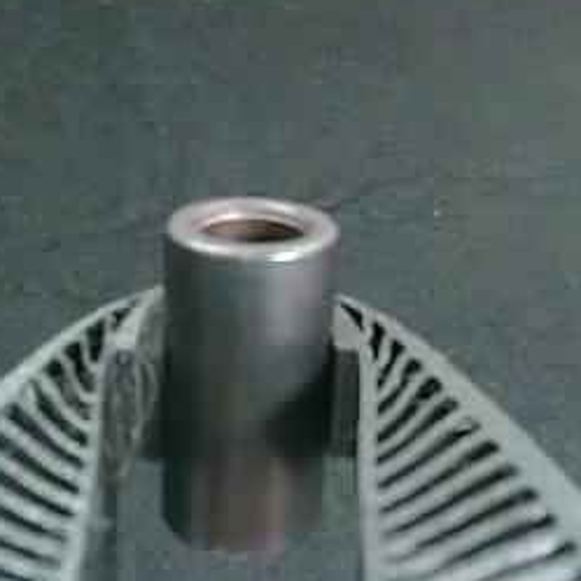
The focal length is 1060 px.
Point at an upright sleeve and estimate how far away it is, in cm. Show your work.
Pixel: (250, 299)
Edge pixels: (237, 551), (254, 197)
Apparent size = √((254 - 237)² + (551 - 197)²) = 354 px
Physical size ≈ 4.1 cm
Depth = focal length · physical size / apparent size = 1060 · 4.1 / 354 = 12.3 cm
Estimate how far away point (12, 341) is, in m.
0.272
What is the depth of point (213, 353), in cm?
11.8
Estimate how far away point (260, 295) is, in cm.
11.5
